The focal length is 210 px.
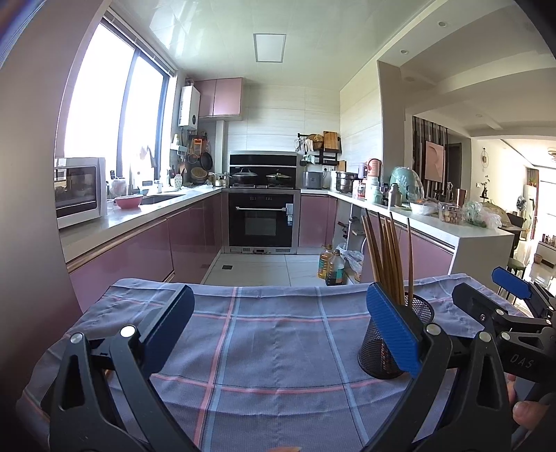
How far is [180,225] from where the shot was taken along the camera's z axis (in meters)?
1.250

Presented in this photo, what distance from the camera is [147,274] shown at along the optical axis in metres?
0.807

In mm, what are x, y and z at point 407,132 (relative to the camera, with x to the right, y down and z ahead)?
(2107, -1534, 2866)

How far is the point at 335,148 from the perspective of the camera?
9.212 ft

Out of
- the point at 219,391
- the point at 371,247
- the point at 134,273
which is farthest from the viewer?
the point at 134,273

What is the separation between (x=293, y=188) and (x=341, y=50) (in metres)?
1.667

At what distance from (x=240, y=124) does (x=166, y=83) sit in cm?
120.9

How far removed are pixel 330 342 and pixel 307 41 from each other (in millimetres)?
2249

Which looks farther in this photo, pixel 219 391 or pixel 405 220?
pixel 405 220

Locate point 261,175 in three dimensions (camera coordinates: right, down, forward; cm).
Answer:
(-23.2, -61.6, 263.3)

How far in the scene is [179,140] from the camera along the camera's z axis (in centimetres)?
208.4

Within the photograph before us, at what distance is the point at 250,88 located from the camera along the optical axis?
259.7cm

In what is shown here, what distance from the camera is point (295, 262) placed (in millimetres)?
2383

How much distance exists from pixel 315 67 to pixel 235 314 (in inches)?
104.09

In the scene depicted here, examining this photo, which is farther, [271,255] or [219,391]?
[271,255]

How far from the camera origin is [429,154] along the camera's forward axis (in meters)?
2.889

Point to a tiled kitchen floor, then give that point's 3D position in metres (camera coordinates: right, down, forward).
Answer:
(257, 268), at (-0.237, 0.451, 2.202)

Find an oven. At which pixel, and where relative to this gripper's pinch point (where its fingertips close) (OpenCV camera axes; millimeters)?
(261, 223), offset (-224, -58, 2370)

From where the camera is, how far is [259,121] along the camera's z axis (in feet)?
8.953
